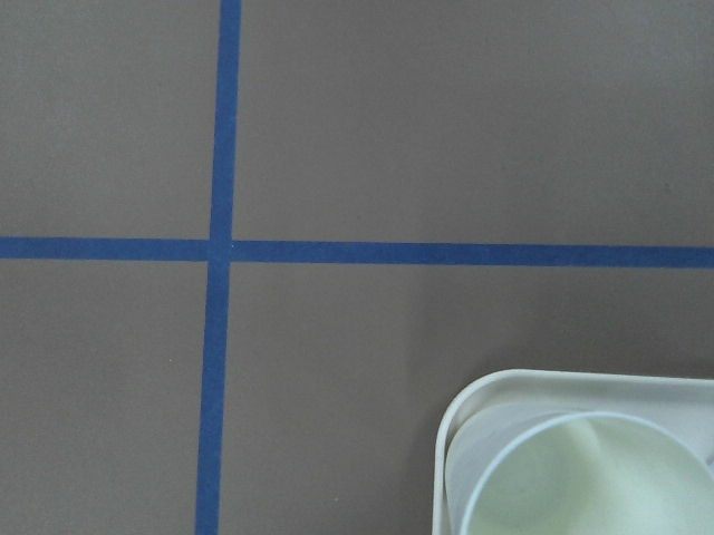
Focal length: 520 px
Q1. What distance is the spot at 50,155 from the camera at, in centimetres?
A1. Estimated at 24 centimetres.

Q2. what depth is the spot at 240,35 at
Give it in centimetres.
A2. Roughly 24 centimetres from the viewpoint.

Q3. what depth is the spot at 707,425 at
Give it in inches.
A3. I'd estimate 9 inches.

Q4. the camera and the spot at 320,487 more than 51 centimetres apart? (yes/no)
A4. no

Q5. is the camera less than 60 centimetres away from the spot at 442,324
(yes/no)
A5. yes

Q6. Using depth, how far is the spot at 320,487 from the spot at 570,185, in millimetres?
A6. Roughly 175 millimetres in a straight line.

